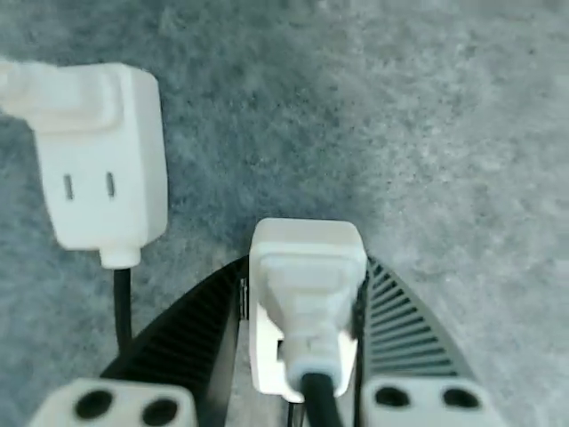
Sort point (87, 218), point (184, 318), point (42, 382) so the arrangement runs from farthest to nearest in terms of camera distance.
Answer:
point (42, 382), point (87, 218), point (184, 318)

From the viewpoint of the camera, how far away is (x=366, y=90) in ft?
0.48

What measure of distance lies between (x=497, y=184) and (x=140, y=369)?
129 millimetres

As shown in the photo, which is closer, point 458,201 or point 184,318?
point 184,318

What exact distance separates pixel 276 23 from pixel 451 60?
0.06 metres

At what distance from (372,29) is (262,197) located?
73mm

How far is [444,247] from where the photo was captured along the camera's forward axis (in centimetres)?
15.1

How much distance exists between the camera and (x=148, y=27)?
6.14 inches

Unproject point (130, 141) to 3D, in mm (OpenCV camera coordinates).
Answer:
(-51, -24, 132)

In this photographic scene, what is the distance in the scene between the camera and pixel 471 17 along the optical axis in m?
0.14

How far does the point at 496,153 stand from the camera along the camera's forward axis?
5.59 inches

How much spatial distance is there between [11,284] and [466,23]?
0.731 ft

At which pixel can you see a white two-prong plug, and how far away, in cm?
[307, 303], 10.1 cm

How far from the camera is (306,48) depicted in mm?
147

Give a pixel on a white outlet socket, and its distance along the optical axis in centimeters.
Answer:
(99, 170), 13.4 centimeters

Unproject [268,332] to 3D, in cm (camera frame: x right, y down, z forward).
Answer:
(-0.5, 3.6, 12.4)

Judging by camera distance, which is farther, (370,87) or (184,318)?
(370,87)

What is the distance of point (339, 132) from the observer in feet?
0.49

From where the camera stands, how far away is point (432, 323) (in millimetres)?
98
